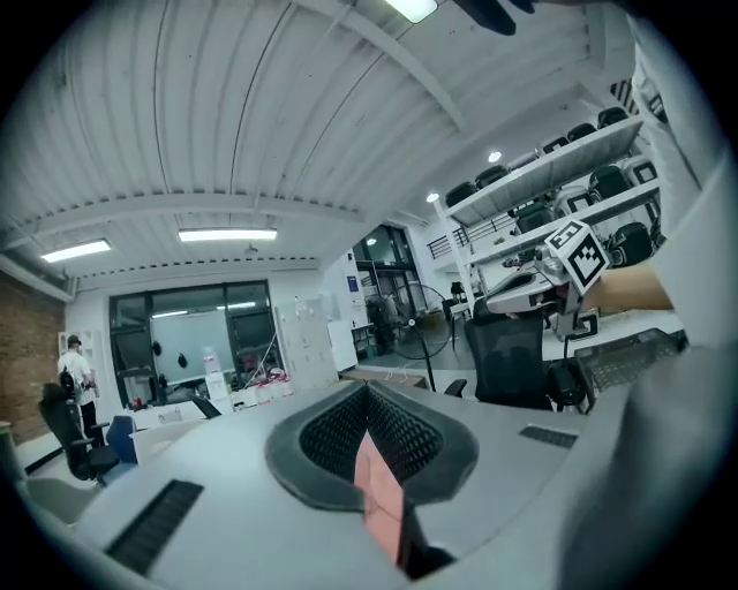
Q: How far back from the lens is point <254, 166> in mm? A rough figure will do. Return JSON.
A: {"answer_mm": 1108}
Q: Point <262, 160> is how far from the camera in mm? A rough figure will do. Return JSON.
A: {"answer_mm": 1091}
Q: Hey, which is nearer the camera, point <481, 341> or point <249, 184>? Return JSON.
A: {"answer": "point <481, 341>"}
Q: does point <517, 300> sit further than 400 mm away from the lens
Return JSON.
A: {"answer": false}
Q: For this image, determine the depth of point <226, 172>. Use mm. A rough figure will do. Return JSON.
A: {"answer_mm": 1041}
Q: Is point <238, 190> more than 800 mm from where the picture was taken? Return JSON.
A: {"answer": true}
